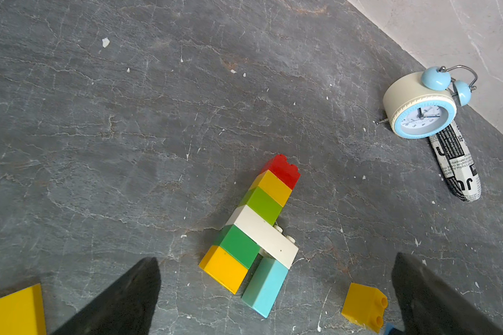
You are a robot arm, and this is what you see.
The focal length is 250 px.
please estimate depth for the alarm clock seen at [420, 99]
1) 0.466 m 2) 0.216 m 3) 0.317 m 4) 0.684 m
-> 3
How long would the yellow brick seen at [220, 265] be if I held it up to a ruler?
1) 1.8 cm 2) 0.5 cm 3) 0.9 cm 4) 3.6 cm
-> 4
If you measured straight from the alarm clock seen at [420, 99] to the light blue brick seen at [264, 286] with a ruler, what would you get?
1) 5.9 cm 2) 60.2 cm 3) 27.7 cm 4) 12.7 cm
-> 3
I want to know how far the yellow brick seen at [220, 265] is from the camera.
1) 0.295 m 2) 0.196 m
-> 2
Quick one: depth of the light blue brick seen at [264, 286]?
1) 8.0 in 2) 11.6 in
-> 1
